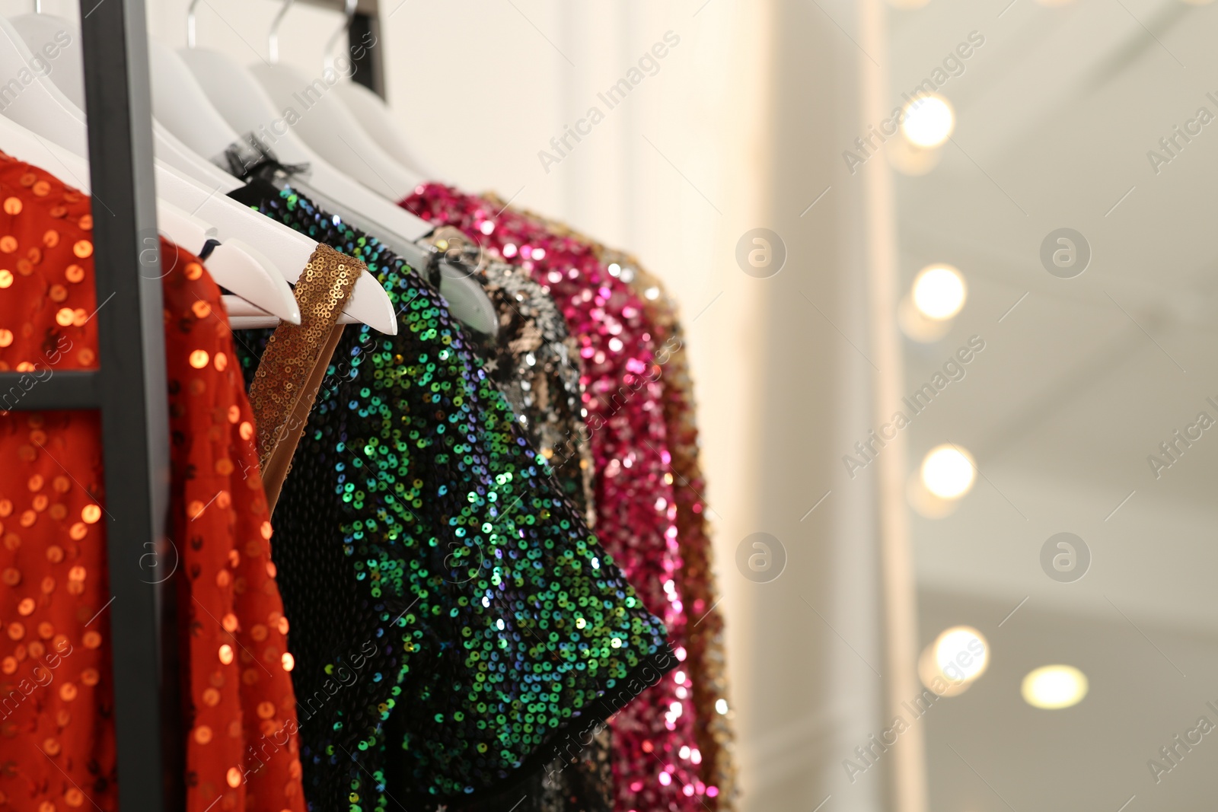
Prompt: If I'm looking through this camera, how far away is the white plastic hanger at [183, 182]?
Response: 65.8 cm

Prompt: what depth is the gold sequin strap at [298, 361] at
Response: 65.4 cm

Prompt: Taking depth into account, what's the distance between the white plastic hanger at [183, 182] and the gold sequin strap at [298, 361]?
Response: 11.2 cm

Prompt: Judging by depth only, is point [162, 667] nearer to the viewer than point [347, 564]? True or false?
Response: True

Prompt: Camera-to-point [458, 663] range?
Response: 65.6 cm

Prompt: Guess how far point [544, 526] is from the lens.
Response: 67.8 cm

